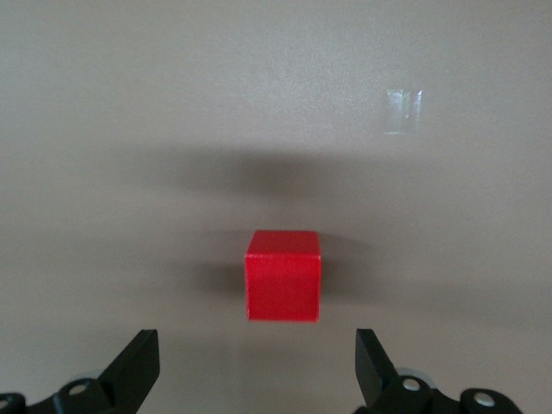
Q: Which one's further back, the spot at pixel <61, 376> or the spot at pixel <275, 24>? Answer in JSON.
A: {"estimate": "spot at pixel <61, 376>"}
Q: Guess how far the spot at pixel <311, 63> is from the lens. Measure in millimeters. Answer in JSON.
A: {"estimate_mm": 228}
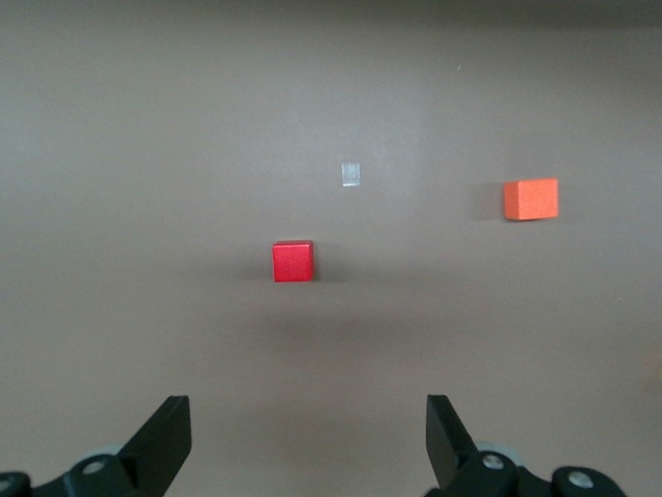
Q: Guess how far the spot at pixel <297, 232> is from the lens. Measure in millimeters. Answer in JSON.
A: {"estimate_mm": 562}
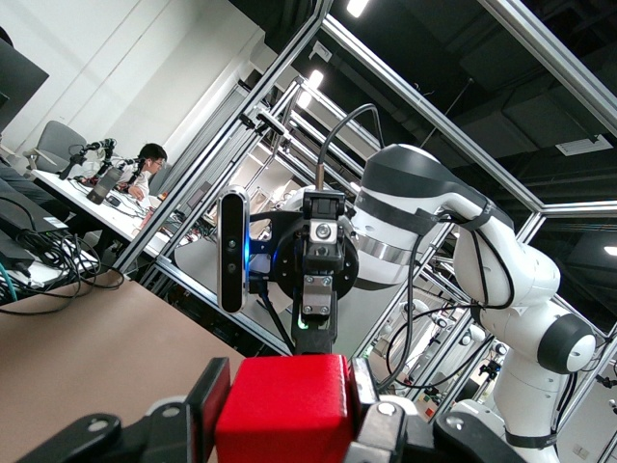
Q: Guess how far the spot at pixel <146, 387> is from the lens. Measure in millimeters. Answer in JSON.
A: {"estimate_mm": 801}
